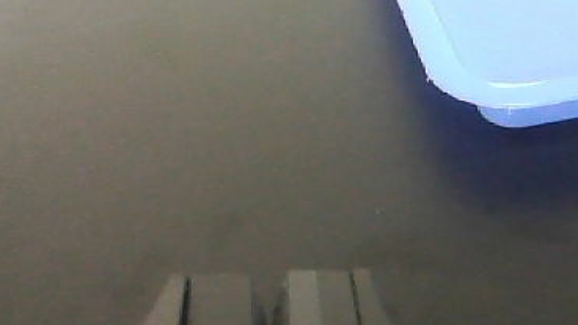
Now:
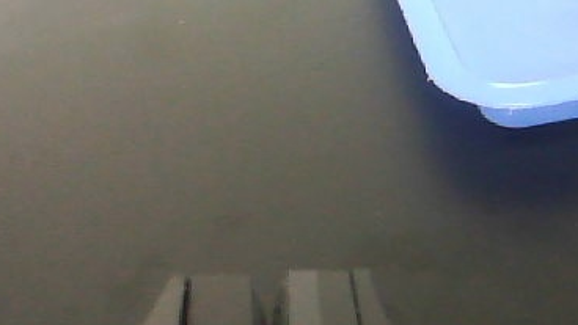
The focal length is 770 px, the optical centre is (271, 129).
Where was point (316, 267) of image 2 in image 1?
[315, 268]
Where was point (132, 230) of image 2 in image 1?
[132, 229]
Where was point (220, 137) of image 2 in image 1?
[220, 137]
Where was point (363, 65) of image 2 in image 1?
[363, 65]
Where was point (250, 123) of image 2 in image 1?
[250, 123]
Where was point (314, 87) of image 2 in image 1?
[314, 87]
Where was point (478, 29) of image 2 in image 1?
[478, 29]
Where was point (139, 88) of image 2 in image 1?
[139, 88]
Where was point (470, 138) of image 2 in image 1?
[469, 138]
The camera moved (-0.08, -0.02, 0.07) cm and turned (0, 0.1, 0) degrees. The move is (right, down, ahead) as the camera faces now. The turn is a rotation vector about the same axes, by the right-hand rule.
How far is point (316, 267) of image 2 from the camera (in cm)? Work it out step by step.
Match in image 1: (315, 268)
Lens distortion: small
Corrected for the turn = (315, 268) rotated by (0, -0.1, 0) degrees = (314, 268)
Shift in x = 314 - 316 = -2 px, too small to triangulate
Depth by eye ≈ 28.3 cm
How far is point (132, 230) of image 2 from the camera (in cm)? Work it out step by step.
Match in image 1: (132, 229)
Lens distortion: small
Corrected for the turn = (132, 229) rotated by (0, -0.1, 0) degrees = (131, 229)
Shift in x = 131 - 132 = -1 px, too small to triangulate
Depth by eye ≈ 31.8 cm
